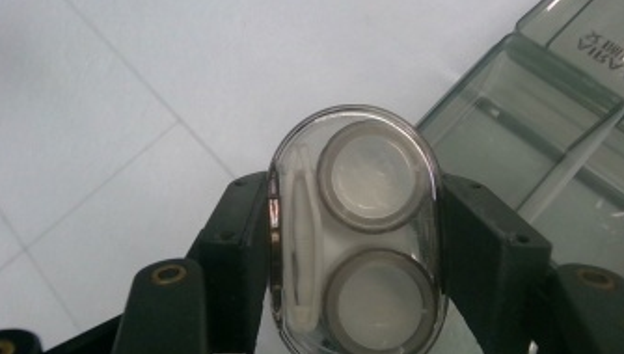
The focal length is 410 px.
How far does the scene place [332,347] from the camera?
0.249ft

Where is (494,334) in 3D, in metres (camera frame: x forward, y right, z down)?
(0.070, 0.032, 0.028)

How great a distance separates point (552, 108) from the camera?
0.607 ft

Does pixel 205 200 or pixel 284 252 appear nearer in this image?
pixel 284 252

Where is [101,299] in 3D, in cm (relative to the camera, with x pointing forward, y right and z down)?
(17.5, -9.1, 5.3)

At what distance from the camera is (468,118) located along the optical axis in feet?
0.62

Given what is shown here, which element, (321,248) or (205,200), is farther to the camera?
(205,200)

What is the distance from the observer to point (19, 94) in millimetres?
216

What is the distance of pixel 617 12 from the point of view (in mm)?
200

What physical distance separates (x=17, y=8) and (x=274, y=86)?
0.17 meters

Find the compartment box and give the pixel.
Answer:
[610, 131]

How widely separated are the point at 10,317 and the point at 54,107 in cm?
10.4

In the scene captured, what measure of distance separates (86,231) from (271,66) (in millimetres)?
119

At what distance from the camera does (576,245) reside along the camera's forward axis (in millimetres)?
164

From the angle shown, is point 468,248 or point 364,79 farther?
point 364,79

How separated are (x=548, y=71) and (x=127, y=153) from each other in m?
0.19

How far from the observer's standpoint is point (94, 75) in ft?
0.71

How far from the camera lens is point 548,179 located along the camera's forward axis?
175 mm
